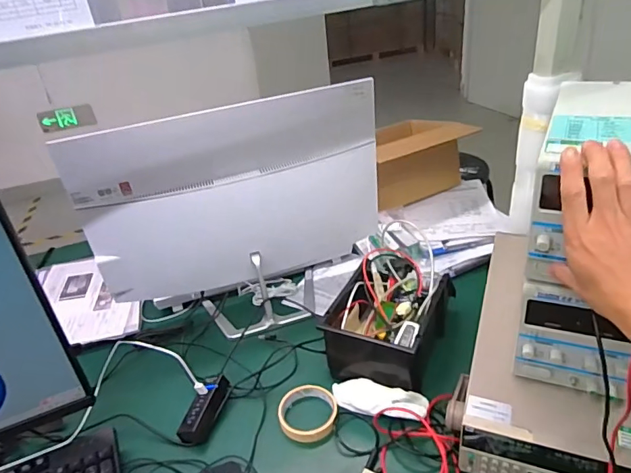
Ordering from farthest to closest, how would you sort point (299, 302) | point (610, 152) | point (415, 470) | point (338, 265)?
point (338, 265), point (299, 302), point (415, 470), point (610, 152)

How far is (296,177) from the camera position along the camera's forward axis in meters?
0.888

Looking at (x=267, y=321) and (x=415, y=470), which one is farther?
(x=267, y=321)

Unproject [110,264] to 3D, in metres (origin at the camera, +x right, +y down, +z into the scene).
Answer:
(-0.370, 0.051, 0.848)

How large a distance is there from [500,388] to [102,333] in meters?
0.751

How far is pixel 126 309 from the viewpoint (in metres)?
1.010

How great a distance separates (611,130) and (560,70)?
33.4cm

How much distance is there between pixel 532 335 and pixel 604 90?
323 millimetres

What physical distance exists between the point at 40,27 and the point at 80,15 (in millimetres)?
40

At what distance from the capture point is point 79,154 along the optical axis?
0.737 metres

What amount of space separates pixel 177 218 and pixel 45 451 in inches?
16.33

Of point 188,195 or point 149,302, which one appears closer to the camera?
point 188,195

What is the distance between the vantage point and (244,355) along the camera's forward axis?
0.829 metres

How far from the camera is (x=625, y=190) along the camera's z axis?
1.333ft

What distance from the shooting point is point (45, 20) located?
0.476 meters

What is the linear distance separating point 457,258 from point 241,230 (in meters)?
0.459

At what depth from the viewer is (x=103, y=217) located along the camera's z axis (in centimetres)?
79.8

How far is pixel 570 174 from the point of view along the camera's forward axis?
0.430 m

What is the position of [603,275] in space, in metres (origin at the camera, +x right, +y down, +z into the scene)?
(0.247, 0.033, 0.402)

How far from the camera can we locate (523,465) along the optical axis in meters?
0.559

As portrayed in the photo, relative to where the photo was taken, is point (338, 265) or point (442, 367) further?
point (338, 265)

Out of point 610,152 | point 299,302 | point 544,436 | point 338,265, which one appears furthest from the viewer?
point 338,265

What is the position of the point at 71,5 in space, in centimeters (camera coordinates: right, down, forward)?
(-24.7, -23.4, 47.6)
